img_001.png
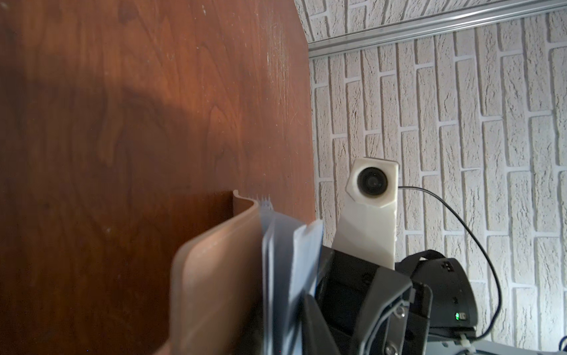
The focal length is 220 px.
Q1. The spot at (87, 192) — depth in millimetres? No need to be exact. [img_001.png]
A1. 91

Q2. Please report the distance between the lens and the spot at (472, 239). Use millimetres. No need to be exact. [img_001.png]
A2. 560

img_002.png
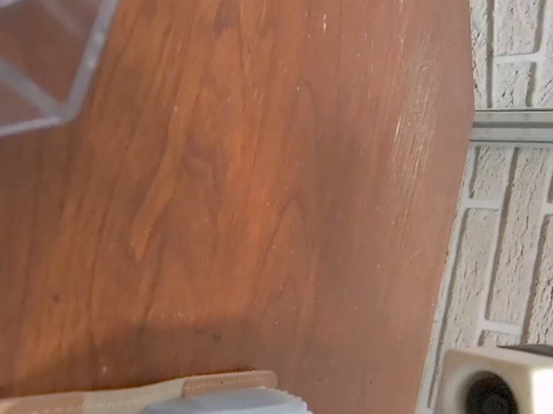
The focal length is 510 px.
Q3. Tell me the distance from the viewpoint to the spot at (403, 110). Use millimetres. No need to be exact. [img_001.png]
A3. 605

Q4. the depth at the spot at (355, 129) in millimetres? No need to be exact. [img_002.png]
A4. 266

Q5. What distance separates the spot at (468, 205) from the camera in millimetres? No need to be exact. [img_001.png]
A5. 560

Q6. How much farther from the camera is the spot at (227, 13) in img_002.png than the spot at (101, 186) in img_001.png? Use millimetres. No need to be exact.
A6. 56

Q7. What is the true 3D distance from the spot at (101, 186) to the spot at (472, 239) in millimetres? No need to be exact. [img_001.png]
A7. 740

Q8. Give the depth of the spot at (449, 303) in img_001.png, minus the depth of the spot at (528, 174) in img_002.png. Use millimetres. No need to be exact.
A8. -475

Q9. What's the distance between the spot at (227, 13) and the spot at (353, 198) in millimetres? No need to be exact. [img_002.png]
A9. 144

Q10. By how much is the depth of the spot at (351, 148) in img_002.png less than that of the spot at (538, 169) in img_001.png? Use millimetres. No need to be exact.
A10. 248

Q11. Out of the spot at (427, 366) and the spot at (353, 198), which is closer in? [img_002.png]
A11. spot at (353, 198)

